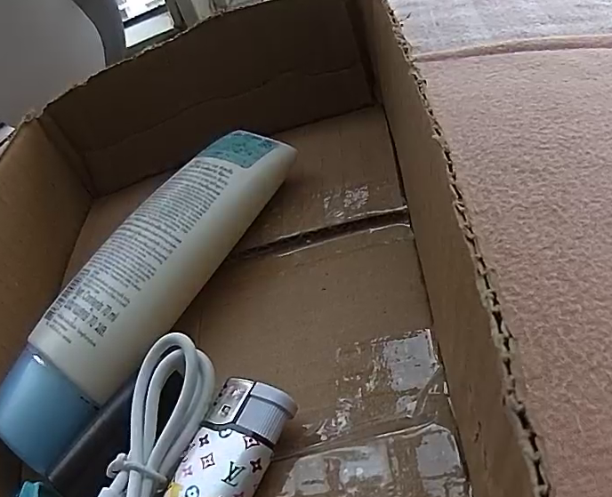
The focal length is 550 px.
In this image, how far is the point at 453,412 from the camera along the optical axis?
12.7 cm

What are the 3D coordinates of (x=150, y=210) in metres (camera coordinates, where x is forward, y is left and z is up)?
(0.187, 0.054, 0.015)

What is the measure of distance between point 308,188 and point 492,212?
70 millimetres

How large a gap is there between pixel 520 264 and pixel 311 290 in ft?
0.22

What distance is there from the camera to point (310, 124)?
0.802 feet

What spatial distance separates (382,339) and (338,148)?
0.10m

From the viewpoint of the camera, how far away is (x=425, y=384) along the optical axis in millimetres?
136

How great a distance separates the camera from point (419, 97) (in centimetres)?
12.6

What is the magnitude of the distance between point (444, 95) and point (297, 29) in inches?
2.90

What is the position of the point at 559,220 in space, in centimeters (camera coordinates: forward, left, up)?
(16.7, -8.2, 1.2)

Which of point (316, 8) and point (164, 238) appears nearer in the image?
point (164, 238)

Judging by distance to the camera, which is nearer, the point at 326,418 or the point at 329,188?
the point at 326,418

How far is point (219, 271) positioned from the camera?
7.71 inches

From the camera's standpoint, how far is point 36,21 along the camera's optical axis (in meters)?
0.34

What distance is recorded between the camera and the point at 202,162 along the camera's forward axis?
19.8cm

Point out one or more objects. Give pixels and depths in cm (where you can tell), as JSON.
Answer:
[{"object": "box", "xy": [490, 332], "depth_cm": 7.6}, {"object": "white tube", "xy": [160, 261], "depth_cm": 17.0}, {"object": "white cable", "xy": [135, 474]}, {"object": "dark block", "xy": [98, 444], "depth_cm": 14.3}]

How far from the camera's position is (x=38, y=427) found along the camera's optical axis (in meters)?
0.14

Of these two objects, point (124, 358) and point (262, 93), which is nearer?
point (124, 358)
